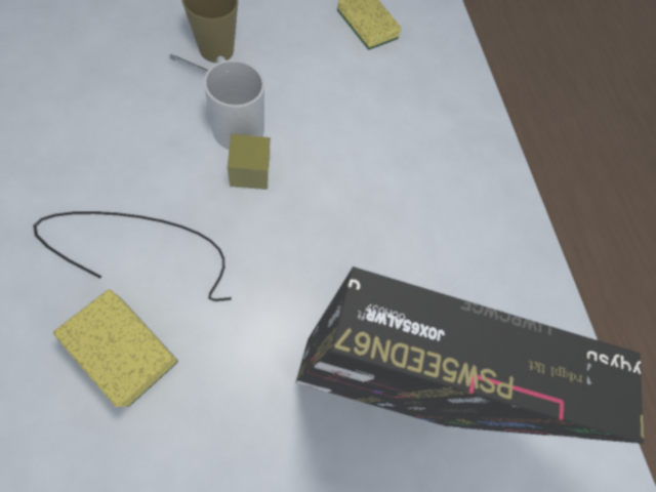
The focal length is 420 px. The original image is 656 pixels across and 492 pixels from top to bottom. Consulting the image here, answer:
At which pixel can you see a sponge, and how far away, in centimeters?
[369, 22], 70.8 centimeters

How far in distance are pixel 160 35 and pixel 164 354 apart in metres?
0.507

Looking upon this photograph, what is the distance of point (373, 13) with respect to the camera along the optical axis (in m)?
0.717

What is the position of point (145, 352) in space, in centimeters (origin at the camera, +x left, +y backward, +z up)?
(19.8, -45.2, -11.5)

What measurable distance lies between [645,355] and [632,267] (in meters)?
0.292

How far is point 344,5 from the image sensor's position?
71.5cm

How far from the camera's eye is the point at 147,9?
679 mm

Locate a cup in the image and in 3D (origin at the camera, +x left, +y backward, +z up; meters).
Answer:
(213, 30), at (0.162, -0.592, 0.307)

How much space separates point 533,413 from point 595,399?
0.039m

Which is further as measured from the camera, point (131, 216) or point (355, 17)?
point (355, 17)

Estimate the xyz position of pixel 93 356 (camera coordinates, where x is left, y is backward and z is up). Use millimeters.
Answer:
(249, -443, -117)

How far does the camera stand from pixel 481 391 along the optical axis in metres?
0.243

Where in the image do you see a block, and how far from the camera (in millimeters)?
[248,161], 543 millimeters

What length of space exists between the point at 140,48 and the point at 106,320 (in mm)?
435

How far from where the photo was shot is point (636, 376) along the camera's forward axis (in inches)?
10.25

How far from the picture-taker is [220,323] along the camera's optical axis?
1.687ft

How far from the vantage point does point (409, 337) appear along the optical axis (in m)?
0.248

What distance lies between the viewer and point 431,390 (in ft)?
0.887

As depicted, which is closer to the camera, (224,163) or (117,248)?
(117,248)

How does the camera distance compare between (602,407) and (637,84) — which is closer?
(602,407)
